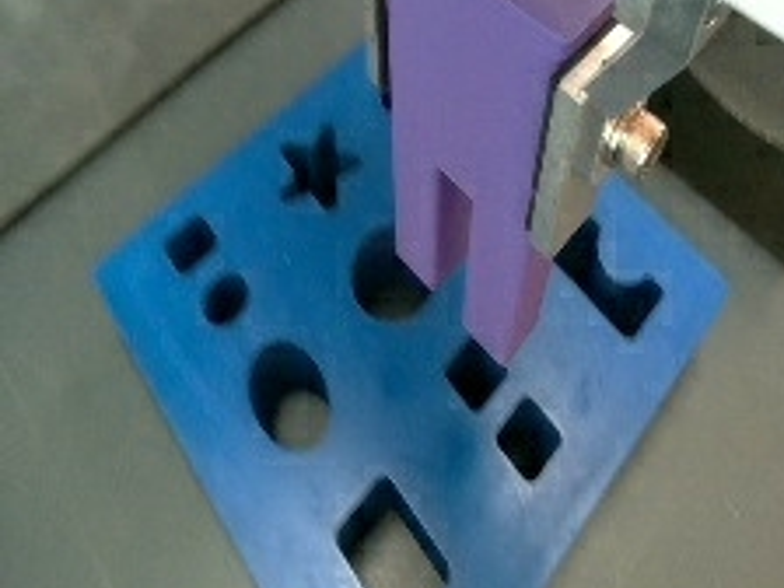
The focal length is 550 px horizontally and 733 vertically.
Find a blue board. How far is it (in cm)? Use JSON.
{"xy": [243, 292], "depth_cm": 28.3}
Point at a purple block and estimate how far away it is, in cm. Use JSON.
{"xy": [488, 8], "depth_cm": 12.9}
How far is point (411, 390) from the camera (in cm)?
24.9
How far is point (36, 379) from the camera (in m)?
0.302
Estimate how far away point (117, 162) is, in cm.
36.2
